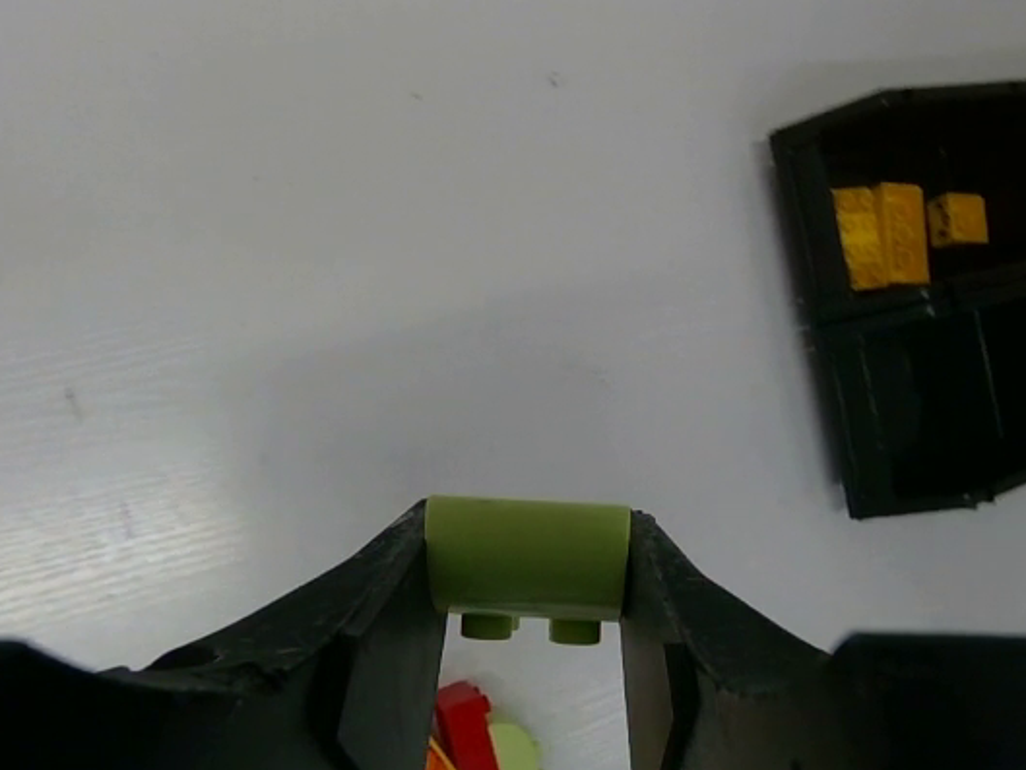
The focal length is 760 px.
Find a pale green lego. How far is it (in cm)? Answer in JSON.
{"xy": [526, 557], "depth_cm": 13.0}
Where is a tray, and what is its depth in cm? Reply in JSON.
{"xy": [951, 381], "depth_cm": 53.2}
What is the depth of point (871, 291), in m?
0.49
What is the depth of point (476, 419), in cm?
40.7
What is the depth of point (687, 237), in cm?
46.0
